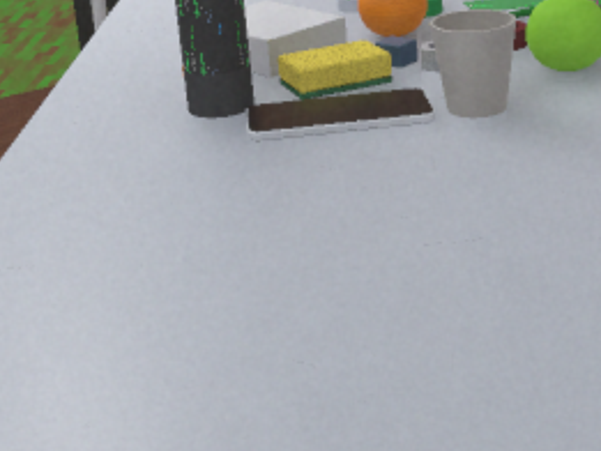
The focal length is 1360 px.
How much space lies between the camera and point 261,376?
77.3 centimetres

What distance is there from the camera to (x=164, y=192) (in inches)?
41.14

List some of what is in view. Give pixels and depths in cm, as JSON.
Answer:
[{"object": "cup", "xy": [475, 60], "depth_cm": 111.0}]

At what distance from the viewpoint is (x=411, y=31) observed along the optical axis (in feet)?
4.51

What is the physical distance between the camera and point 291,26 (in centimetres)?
131.7

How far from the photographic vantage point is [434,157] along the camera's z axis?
1.06 m

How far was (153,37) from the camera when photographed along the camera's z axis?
146.7 centimetres

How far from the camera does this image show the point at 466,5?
58.24 inches
